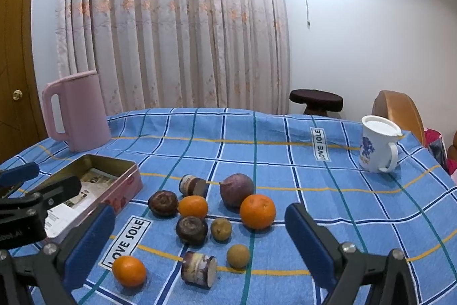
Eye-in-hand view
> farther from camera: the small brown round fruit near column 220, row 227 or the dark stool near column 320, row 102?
The dark stool
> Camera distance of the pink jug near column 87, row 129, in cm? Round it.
50 cm
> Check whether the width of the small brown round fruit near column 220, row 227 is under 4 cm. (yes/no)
Yes
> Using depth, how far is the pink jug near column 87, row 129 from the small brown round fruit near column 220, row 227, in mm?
454 mm
